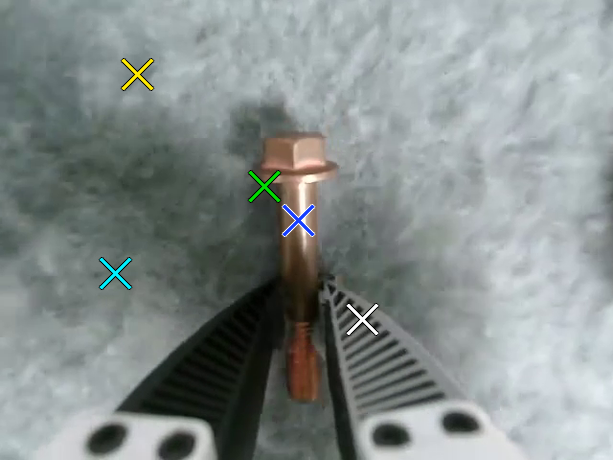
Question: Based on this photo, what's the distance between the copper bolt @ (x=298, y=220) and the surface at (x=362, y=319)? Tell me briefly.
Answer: That's roughly 28 millimetres.

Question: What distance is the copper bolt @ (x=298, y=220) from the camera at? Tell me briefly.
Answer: That's 104 millimetres.

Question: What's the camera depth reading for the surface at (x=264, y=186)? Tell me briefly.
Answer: 114 millimetres or so.

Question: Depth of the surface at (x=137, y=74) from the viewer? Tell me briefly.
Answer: The camera is 104 millimetres from the surface at (x=137, y=74).

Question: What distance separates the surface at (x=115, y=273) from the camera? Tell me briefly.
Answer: Maybe 116 millimetres.

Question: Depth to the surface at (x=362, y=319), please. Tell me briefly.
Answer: Estimated at 104 millimetres.

